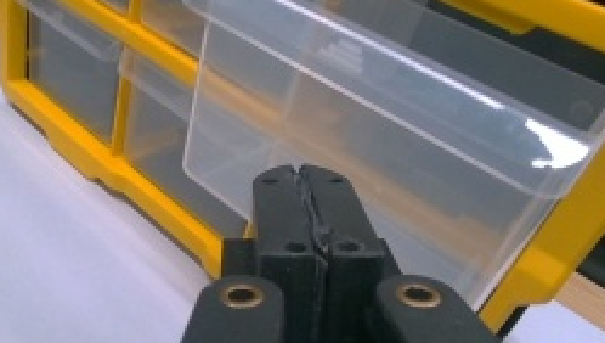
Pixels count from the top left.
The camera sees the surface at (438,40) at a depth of 0.20 m.
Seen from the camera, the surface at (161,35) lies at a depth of 0.29 m.
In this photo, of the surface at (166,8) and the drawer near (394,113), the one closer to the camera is the drawer near (394,113).
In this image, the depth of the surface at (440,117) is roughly 0.12 m.
